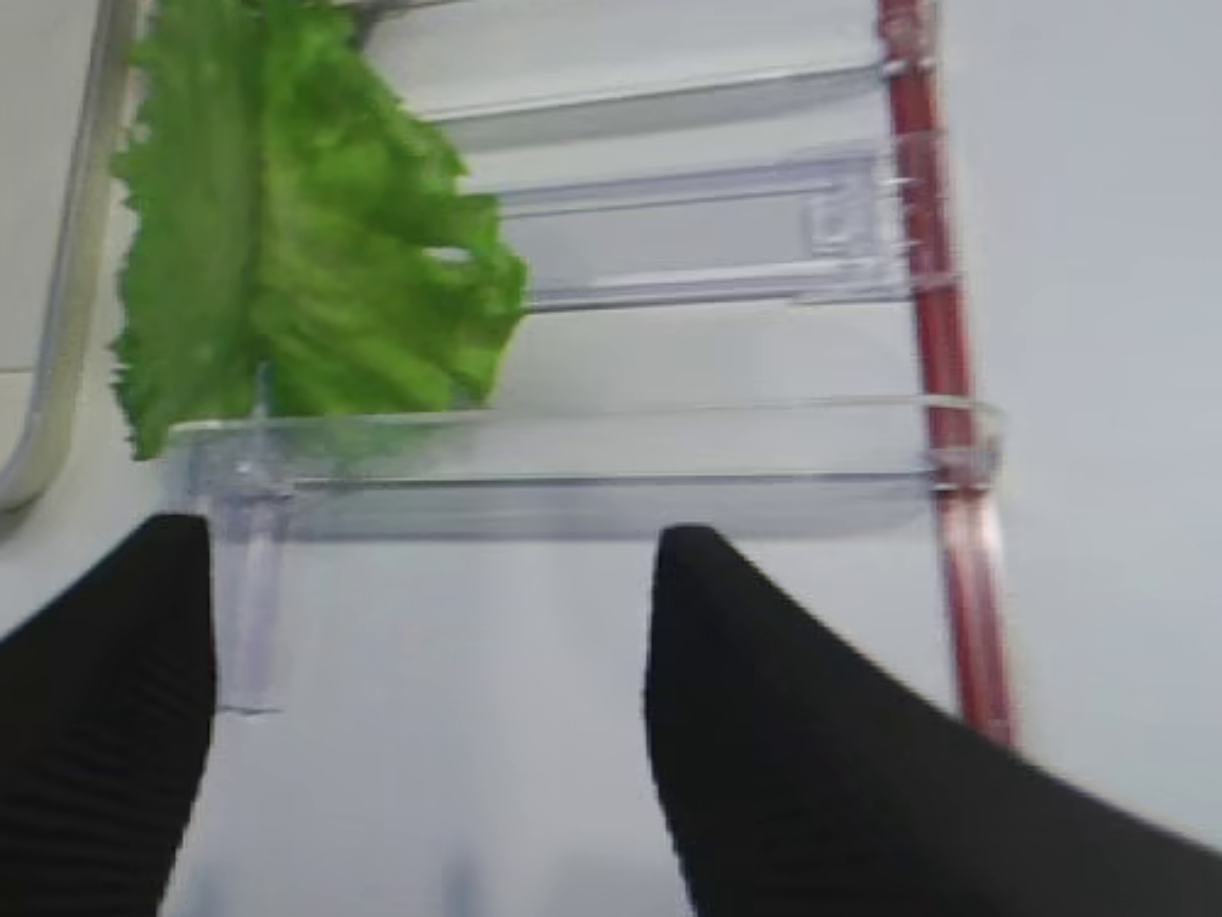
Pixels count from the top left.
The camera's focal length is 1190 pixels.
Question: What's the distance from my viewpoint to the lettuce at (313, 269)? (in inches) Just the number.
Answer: 10.4

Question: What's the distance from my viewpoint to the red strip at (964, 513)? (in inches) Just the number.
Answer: 10.0

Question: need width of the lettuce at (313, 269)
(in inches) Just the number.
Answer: 2.7

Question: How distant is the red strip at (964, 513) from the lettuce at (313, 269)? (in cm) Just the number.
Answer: 14.9

